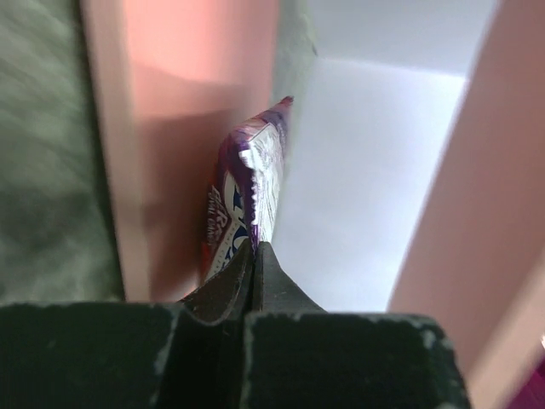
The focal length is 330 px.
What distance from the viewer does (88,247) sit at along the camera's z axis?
0.159 metres

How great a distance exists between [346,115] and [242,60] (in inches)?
17.43

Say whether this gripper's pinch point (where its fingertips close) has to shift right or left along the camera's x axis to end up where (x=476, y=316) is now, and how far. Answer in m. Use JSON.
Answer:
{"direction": "right", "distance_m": 0.098}

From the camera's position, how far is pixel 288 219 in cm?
66.8

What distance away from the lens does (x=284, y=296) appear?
8.4 cm

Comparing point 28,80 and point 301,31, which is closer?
point 28,80

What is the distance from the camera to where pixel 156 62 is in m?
0.132

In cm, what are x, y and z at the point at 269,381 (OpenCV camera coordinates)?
(0.0, 1.6, 3.0)

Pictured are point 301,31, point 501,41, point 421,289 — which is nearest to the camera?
point 501,41

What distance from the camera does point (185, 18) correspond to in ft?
0.470

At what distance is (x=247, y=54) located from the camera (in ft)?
0.717

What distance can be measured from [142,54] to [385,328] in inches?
5.11

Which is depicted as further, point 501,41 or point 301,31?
point 301,31

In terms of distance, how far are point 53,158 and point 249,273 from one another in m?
0.091

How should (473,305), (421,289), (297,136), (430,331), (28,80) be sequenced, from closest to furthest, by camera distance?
(430,331) < (28,80) < (473,305) < (421,289) < (297,136)

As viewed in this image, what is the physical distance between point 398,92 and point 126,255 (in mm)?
571

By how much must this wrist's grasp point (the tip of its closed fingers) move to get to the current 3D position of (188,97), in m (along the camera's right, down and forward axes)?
(-0.034, -0.071, 0.013)

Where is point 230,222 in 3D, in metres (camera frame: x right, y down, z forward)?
(-0.019, 0.008, 0.157)

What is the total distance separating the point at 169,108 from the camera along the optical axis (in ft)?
0.489

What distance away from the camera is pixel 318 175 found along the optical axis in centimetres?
64.5

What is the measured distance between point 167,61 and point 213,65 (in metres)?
0.043

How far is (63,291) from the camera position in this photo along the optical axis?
0.491ft

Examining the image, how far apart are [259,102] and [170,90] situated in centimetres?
13.1

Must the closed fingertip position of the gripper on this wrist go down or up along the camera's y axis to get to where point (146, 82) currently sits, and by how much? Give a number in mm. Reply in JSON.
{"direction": "up", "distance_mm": 67}

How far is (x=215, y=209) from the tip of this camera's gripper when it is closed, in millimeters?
32

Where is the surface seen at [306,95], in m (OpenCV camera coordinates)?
(0.064, -0.204, 0.613)

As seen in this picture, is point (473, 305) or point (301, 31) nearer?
point (473, 305)
